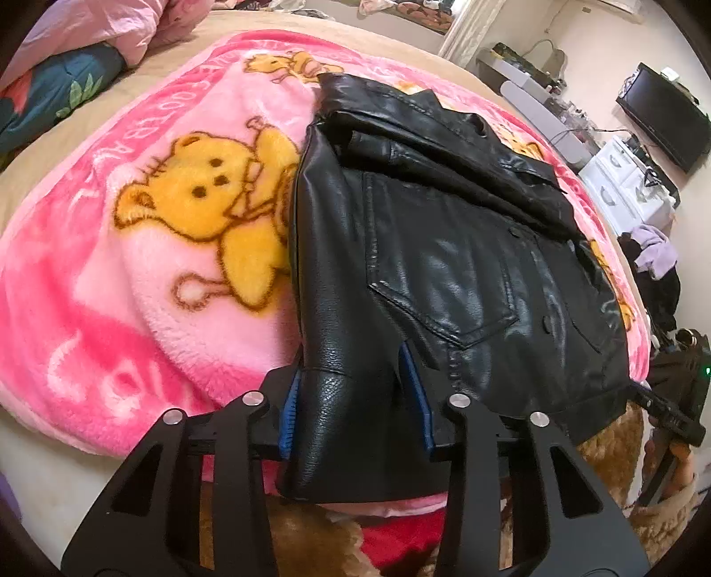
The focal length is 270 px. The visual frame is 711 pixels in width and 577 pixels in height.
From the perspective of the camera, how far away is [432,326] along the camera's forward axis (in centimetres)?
15.4

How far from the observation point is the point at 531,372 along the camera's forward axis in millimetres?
165

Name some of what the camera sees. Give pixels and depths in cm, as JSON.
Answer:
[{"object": "pink blanket", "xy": [133, 249], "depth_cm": 11.6}, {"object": "black leather jacket", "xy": [445, 249], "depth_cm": 19.4}]

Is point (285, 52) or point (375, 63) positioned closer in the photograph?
point (285, 52)

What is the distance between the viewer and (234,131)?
22.2 cm

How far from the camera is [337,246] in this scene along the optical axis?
14.7 centimetres

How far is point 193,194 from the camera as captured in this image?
0.16 meters

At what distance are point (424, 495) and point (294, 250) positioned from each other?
139mm

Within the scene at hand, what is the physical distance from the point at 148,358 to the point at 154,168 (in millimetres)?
158

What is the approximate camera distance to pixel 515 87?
156.6 cm

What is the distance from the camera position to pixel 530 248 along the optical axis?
0.841ft

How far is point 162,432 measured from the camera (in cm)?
5.4

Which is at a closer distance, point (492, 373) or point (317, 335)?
point (317, 335)

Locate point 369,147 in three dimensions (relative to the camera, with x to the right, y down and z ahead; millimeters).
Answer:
(13, -122, 226)

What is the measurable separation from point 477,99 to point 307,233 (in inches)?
33.06

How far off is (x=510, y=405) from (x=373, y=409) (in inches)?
4.10

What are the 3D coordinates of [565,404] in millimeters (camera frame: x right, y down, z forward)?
(177, 103, 163)

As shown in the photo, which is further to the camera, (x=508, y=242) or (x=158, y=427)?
(x=508, y=242)
